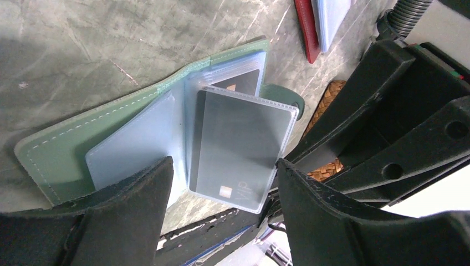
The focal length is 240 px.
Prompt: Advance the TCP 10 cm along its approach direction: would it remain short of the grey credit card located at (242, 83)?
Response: no

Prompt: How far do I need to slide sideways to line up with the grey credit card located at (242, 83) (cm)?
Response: 1.1 cm right.

